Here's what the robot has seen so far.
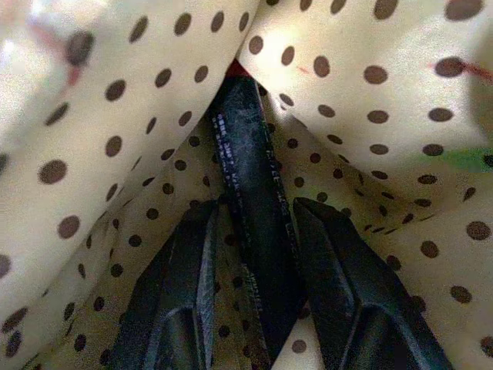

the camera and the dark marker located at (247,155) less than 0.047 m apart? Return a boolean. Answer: false
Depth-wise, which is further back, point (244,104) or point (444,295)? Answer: point (244,104)
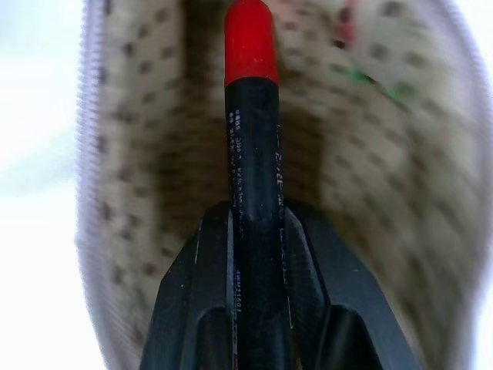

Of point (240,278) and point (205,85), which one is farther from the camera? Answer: point (205,85)
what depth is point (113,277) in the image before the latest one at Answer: about 0.097 m
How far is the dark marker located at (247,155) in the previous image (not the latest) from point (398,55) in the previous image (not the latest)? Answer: about 0.048 m
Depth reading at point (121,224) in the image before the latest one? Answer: about 0.102 m
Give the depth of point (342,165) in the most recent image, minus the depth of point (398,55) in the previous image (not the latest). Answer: 0.059 m
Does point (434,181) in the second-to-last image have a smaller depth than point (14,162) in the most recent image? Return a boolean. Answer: true
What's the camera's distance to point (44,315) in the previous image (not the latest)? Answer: about 0.070 m
